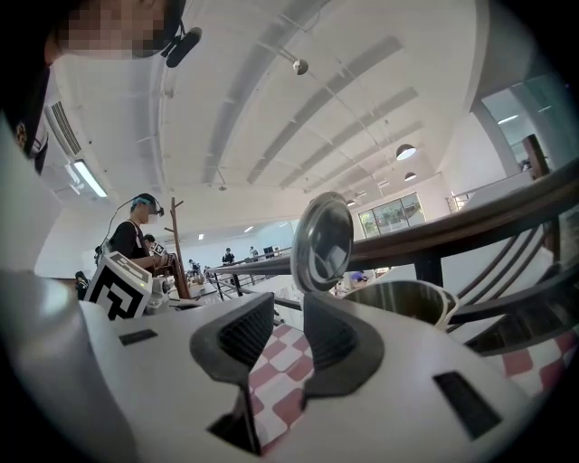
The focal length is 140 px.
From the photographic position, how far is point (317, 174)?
5.311 meters

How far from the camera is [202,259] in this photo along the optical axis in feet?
14.631

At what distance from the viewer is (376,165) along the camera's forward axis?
496.7 centimetres

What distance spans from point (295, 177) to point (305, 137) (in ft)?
6.116

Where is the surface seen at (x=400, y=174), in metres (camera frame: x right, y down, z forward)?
(4.464, -2.218, 4.456)

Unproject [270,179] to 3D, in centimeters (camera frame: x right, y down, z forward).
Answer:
(-79.8, -187.1, 500.5)

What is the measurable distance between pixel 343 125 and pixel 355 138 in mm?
706

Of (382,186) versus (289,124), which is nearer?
(289,124)

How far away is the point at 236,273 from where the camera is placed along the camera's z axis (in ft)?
3.791

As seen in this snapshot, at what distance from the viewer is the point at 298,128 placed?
2836 mm

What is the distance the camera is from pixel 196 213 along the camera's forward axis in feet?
11.880

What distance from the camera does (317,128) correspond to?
10.259 ft

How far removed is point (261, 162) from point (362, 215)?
4.899 meters

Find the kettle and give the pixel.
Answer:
(402, 304)

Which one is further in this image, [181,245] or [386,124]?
[181,245]

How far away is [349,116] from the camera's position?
2.782 m

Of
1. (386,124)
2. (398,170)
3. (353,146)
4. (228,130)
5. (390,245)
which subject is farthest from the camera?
(398,170)

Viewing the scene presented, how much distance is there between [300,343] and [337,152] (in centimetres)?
501.3
